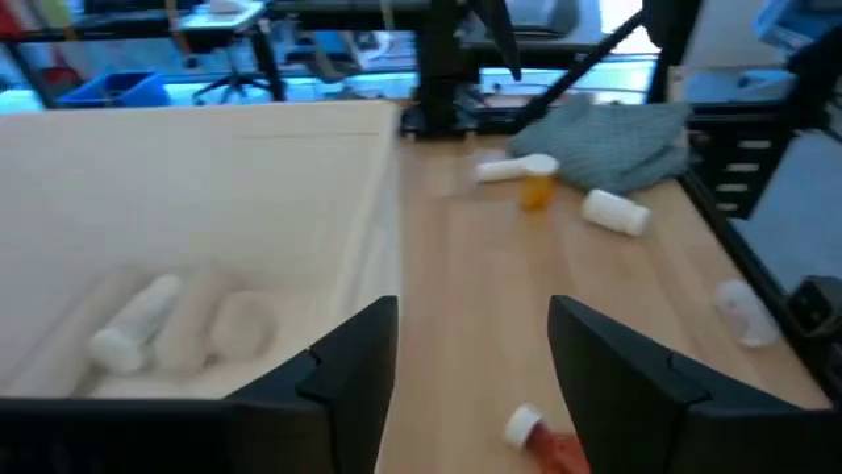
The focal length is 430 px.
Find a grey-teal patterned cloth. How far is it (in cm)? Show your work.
Location: (609, 142)
Opposite edges: (514, 136), (688, 151)
Size in pixels = √((688 − 514)² + (151 − 136)²) = 175 px
True size ≈ 25.9 cm
Distance = focal length × true size ÷ size in pixels = 430 × 25.9 ÷ 175 = 63.6 cm
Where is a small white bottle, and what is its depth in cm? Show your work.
Location: (609, 210)
Opposite edges: (610, 229), (620, 198)
Size in pixels = √((620 − 610)² + (229 − 198)²) = 33 px
True size ≈ 4.1 cm
Distance = focal length × true size ÷ size in pixels = 430 × 4.1 ÷ 33 = 53.4 cm
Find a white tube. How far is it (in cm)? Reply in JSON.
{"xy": [119, 341], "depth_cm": 39.0}
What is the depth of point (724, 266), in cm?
49.0
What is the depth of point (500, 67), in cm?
99.7
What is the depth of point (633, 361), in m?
0.069
